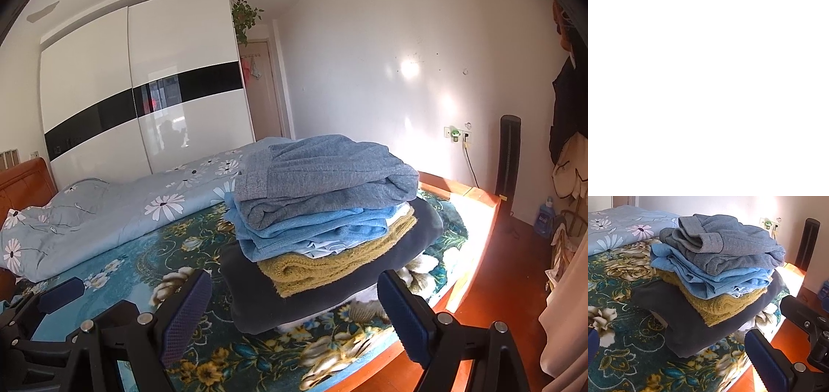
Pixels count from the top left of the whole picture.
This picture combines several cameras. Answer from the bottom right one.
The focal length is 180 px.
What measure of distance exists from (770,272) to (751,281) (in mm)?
100

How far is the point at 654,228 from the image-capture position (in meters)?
0.872

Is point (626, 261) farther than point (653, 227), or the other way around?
point (653, 227)

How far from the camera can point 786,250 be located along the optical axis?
1.795m

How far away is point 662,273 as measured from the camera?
0.423 metres

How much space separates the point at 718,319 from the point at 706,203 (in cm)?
229.2

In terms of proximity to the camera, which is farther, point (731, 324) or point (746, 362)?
point (746, 362)

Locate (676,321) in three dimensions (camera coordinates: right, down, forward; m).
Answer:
(-0.057, 0.051, 0.314)

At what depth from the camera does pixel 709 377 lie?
1.101ft

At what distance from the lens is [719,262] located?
287 mm

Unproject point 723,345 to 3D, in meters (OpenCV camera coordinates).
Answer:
(0.040, 0.122, 0.409)

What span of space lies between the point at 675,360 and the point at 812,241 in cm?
154.3

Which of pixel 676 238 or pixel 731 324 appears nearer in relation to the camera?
pixel 676 238

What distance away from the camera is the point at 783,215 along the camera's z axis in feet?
5.406

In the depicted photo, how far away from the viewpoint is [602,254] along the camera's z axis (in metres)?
0.670

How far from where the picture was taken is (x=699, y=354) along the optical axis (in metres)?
0.376

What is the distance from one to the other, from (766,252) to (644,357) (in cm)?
36.1
